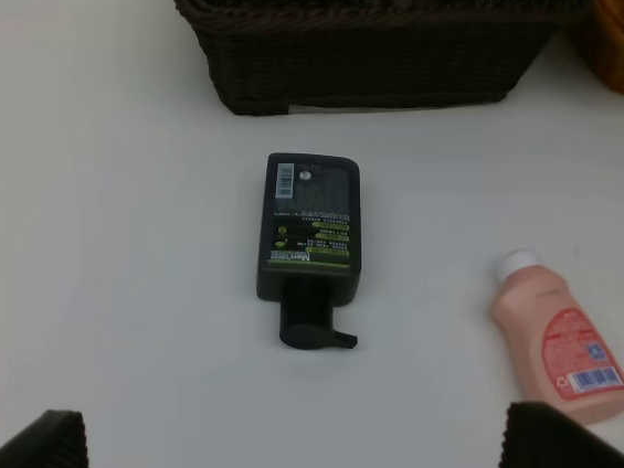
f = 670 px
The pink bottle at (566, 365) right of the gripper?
Yes
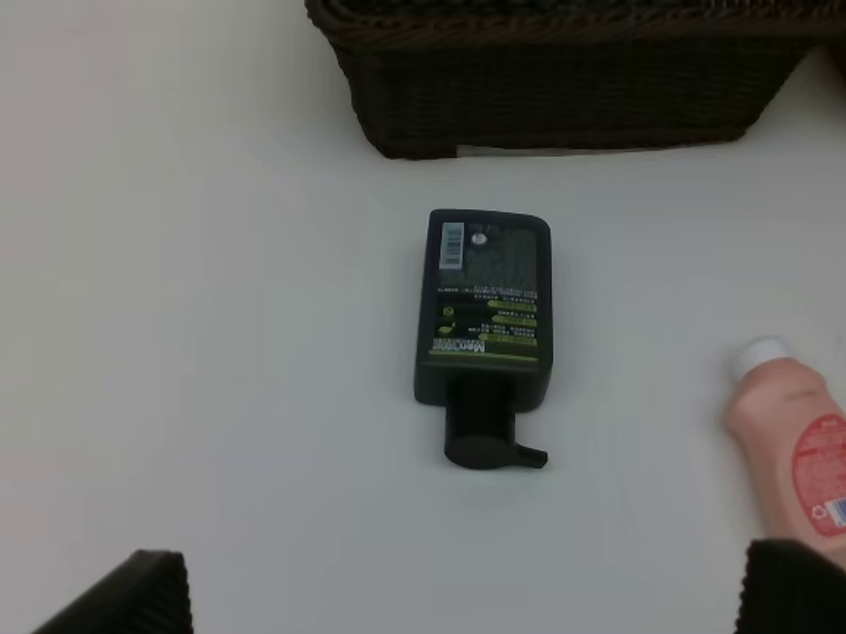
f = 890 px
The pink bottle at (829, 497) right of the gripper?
Yes
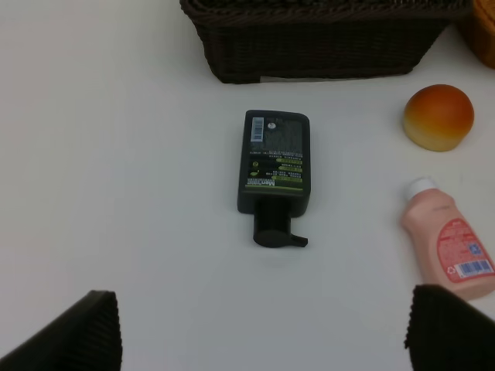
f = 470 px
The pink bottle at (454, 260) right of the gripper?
Yes
